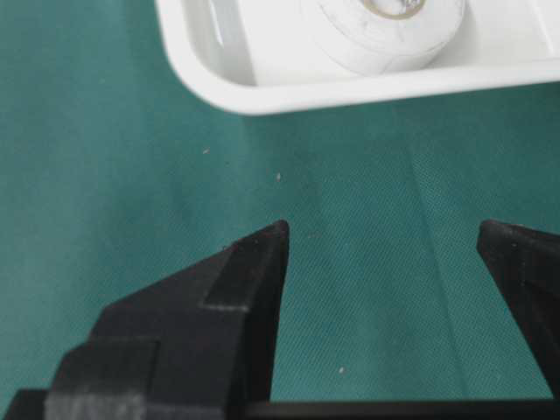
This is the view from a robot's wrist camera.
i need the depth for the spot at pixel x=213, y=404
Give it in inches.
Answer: about 2.8 in
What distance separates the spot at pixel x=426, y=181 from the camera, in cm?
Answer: about 27.0 cm
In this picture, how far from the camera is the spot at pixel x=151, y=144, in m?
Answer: about 0.250 m
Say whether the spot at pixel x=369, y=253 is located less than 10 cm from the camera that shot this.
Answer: no
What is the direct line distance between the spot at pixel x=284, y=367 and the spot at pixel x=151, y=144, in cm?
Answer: about 11.1 cm
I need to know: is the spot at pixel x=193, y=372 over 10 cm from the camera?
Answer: no
